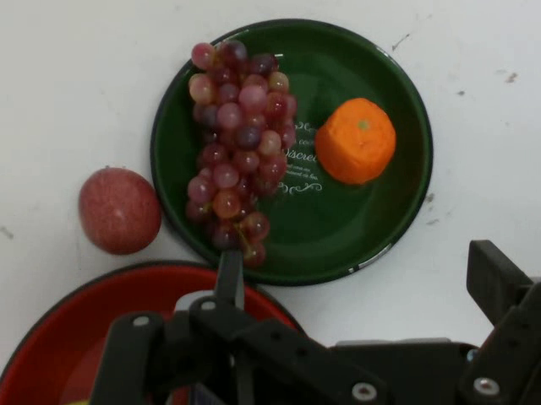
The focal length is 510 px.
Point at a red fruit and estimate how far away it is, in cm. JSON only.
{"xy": [121, 210], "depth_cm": 36.9}
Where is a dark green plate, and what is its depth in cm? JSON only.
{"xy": [355, 229], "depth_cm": 41.2}
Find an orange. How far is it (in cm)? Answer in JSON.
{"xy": [355, 140], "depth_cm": 38.5}
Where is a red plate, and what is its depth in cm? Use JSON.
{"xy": [77, 338], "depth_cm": 38.4}
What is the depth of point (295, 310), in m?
0.402
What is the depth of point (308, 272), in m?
0.387
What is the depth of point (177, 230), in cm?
39.0
